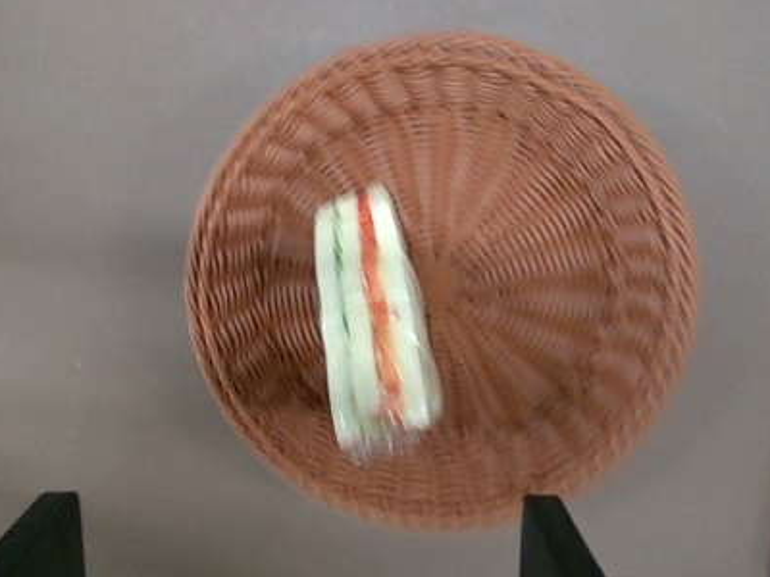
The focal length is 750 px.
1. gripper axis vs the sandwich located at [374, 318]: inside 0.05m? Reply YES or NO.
YES
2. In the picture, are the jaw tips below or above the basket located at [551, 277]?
below
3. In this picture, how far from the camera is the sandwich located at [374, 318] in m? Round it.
0.40m
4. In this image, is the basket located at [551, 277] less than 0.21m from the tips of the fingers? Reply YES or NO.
NO
